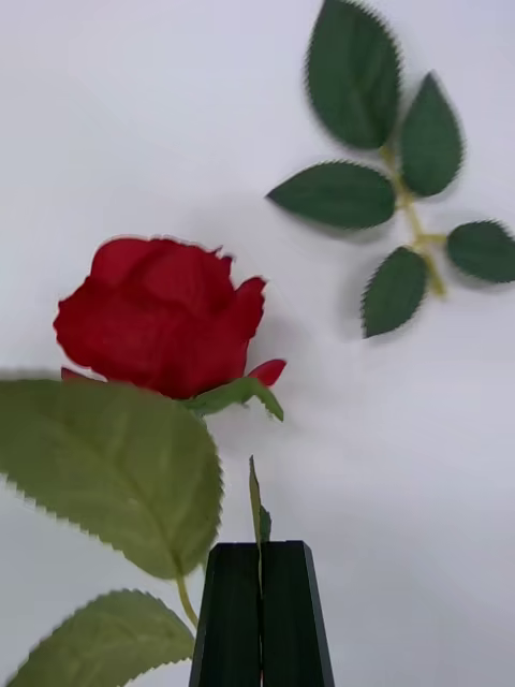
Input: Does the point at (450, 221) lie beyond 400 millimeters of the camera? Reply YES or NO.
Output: NO
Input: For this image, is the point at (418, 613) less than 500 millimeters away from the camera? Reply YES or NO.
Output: YES
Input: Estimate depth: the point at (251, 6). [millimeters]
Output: 199 millimeters
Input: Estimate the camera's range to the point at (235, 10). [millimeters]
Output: 199 millimeters
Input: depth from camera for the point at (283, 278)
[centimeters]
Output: 20.4 centimeters
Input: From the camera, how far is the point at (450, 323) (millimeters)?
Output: 201 millimeters
